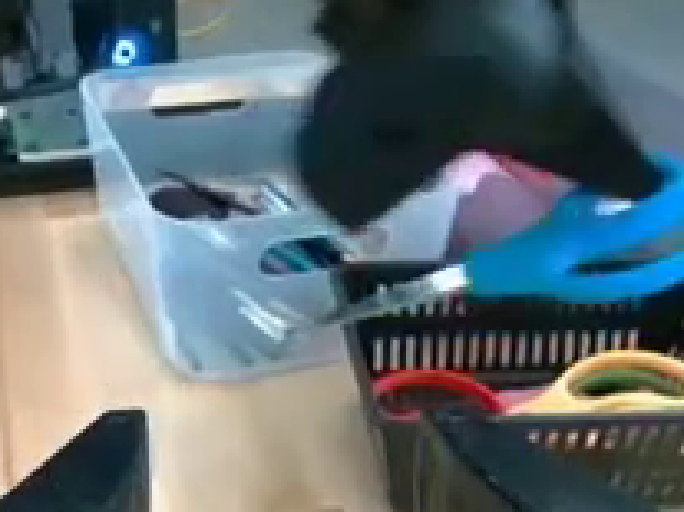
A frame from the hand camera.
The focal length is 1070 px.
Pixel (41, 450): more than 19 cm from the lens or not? Yes
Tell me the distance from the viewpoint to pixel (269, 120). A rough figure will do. 61 cm
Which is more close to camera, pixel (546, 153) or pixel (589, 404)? Pixel (546, 153)
